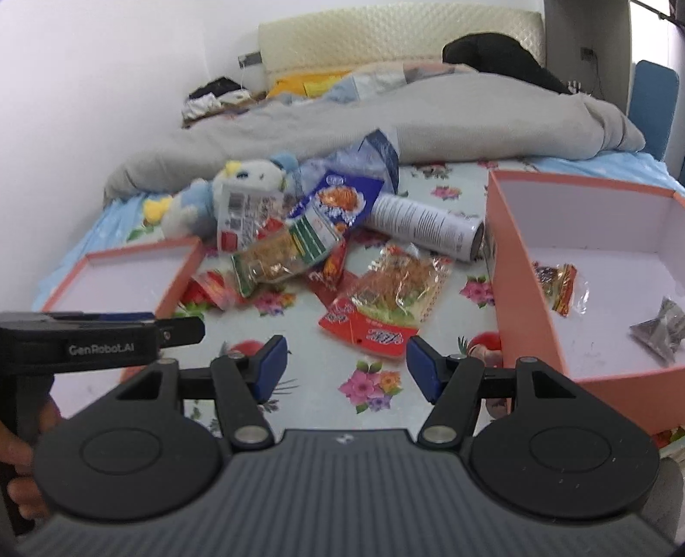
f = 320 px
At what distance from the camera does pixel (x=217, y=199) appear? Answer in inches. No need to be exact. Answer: 18
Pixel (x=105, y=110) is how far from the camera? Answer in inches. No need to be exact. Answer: 41
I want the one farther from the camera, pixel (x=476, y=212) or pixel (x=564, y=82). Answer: pixel (x=564, y=82)
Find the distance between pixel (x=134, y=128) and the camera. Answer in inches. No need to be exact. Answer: 49
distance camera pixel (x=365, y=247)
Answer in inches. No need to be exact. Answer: 18
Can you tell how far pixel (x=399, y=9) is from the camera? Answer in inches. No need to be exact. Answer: 54
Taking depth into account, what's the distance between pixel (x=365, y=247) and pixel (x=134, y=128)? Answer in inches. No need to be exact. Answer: 60
